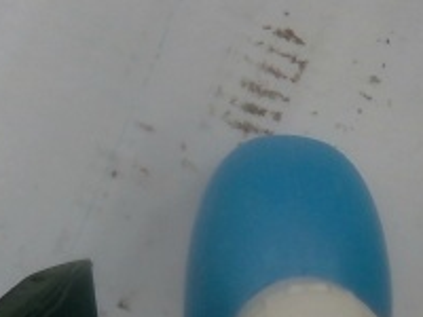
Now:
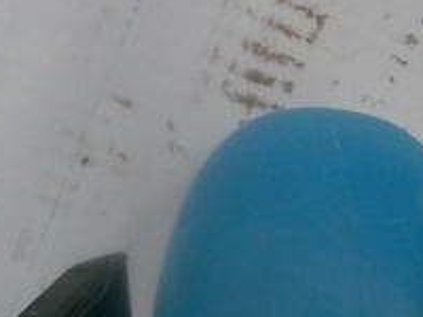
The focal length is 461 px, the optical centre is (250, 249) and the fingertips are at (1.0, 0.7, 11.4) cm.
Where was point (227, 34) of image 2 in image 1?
[228, 75]
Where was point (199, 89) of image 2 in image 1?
[206, 118]
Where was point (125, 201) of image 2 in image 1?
[146, 207]
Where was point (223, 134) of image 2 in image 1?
[225, 153]
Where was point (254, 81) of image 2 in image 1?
[250, 112]
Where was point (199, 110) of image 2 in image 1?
[206, 135]
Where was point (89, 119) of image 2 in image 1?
[118, 141]
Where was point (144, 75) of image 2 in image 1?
[163, 106]
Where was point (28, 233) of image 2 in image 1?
[67, 232]
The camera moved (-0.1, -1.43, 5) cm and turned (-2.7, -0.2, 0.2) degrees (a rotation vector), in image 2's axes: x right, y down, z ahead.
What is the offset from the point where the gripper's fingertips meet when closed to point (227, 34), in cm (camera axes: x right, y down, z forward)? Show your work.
Match in image 1: (228, 75)
Lens distortion: small
Corrected for the turn = (228, 75) rotated by (2.7, 0.2, -0.2) degrees = (229, 50)
Disparity in y = 50 − 34 = 16 px
Pixels from centre = 50 − 249 = -199 px
Depth = (focal length × move down − pixels from centre × move ahead) ÷ disparity = (461 × (-1.43) − (-199) × 5) ÷ 16 = (-659.23 − (-995)) ÷ 16 = 335.77 ÷ 16 = 21.0 cm
Right of the camera = (x − centre x) × depth ÷ focal length = (227 − 250) × 21.0 ÷ 461 = -1.0 cm
Down from the camera = (y − centre y) × depth ÷ focal length = (34 − 249) × 21.0 ÷ 461 = -9.8 cm
Offset = (right, down, depth) − fingertips = (-1.0, -9.8, 21.0) − (1.0, 0.7, 11.4) = (-2.0, -10.5, 9.6) cm
Would the fingertips close on that exact spot? no
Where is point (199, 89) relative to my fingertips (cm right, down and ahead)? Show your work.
Match in image 1: (206, 118)
Lens distortion: small
Corrected for the turn = (206, 118) rotated by (2.7, 0.2, -0.2) degrees = (206, 94)
Disparity in x = 206 − 199 = 7 px, too small to triangulate
Depth by eye ≈ 20.6 cm
Right of the camera = (x − centre x) × depth ÷ focal length = (199 − 250) × 20.6 ÷ 461 = -2.3 cm
Down from the camera = (y − centre y) × depth ÷ focal length = (89 − 249) × 20.6 ÷ 461 = -7.1 cm
Offset = (right, down, depth) − fingertips = (-2.3, -7.1, 20.6) − (1.0, 0.7, 11.4) = (-3.3, -7.8, 9.2) cm
Would the fingertips close on that exact spot? no
